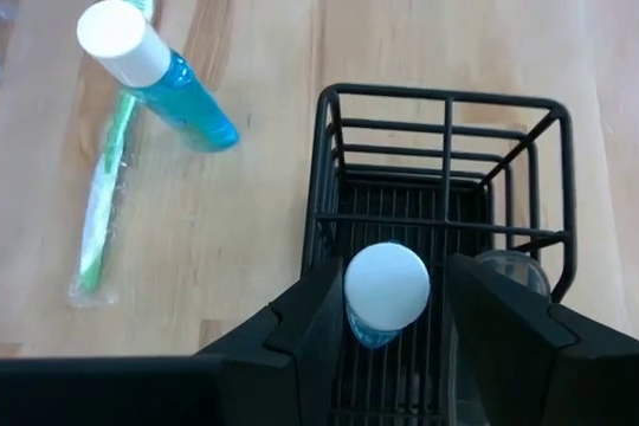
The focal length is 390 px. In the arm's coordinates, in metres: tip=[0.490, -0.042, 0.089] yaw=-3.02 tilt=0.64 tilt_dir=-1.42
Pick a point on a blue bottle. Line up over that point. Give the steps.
Blue bottle: pixel (387, 291)
Going straight down, the gripper lands at: (404, 274)
Offset right in the image ≈ -0.005 m
Offset up in the image ≈ -0.005 m
Image right, in the arm's axes = (cos(yaw), sin(yaw)) = (cos(-3.02), sin(-3.02)) = (-0.993, -0.121)
Image up, in the arm's axes = (-sin(yaw), cos(yaw)) = (0.121, -0.993)
Move = offset right · image right + offset up · image up = -0.005 · (-0.993, -0.121) + (-0.005) · (0.121, -0.993) = (0.004, 0.006) m
Goal = tip + move = (0.490, -0.042) + (0.004, 0.006) = (0.494, -0.036) m
Distance to move = √(0.004² + 0.006²) = 0.007 m
Lined up already (within 0.02 m)? 0.007 < 0.02, so yes
